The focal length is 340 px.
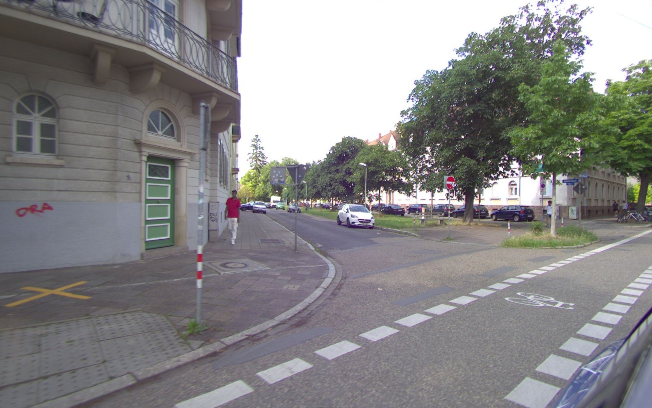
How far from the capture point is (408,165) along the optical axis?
103 ft

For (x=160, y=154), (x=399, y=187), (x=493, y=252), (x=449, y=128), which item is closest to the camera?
(x=160, y=154)

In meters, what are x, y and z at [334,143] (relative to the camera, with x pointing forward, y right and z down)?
(41.49, 1.58, -6.64)

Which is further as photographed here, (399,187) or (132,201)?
(399,187)

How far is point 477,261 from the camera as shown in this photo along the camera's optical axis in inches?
348

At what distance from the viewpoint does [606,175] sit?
36622mm

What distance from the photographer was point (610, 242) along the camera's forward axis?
43.8ft

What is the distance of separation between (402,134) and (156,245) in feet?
65.5

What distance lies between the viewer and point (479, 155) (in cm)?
2114

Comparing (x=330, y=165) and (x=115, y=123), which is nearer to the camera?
(x=115, y=123)

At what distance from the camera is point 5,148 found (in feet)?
20.8

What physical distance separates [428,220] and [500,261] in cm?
1459

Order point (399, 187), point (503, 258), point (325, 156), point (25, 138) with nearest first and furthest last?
point (25, 138) < point (503, 258) < point (399, 187) < point (325, 156)

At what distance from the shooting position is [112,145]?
24.3 ft

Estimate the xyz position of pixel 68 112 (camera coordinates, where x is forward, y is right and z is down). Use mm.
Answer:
(6898, -5187, -1735)

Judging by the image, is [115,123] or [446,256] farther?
[446,256]

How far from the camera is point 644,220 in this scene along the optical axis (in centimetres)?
2646

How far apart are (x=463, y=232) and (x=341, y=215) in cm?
875

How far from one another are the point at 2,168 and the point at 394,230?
16.6 m

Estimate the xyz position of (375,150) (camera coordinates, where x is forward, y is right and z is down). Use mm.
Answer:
(32003, 5078, -4492)

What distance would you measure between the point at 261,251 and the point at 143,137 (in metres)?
4.30

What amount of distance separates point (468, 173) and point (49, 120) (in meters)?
19.7

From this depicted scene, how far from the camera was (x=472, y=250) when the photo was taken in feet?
36.0
